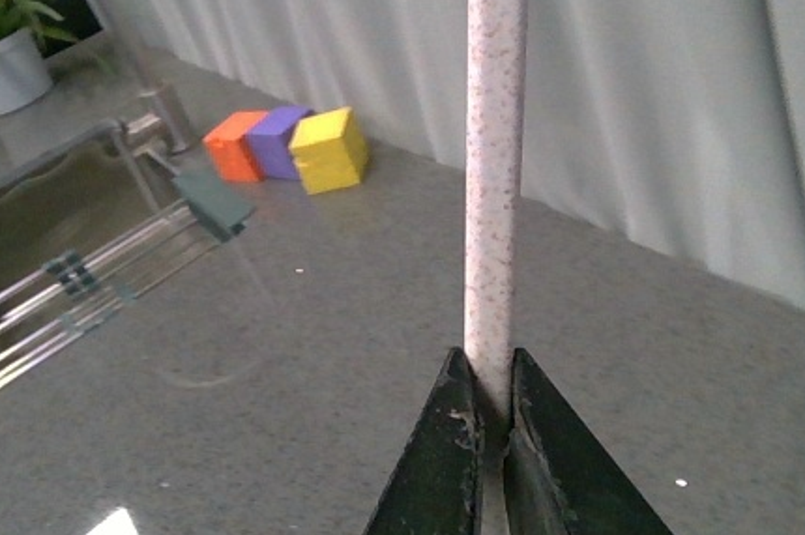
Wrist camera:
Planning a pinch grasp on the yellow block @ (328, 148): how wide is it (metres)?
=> Around 0.079 metres, I'd say.
